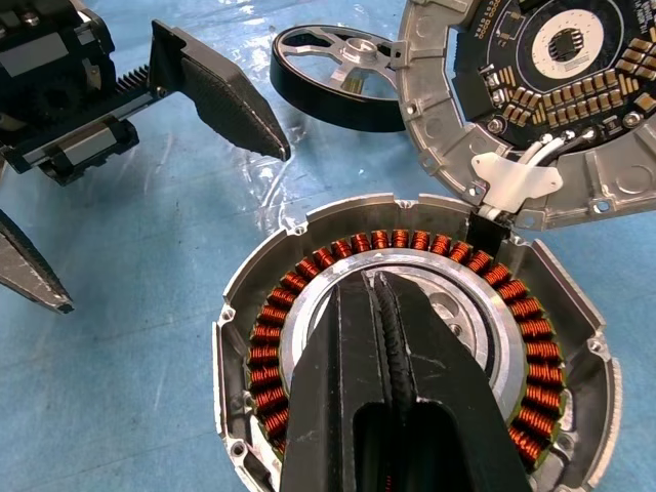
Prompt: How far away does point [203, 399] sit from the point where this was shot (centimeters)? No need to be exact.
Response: About 13 cm.

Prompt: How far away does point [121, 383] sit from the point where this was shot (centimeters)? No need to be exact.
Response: About 14 cm.

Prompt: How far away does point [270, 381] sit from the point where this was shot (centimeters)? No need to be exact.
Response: About 10 cm.

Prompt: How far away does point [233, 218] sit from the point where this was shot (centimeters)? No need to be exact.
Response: About 18 cm.

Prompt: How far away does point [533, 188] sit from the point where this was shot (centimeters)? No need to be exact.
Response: About 11 cm.

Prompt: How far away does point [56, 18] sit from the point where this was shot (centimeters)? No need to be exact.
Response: About 12 cm.

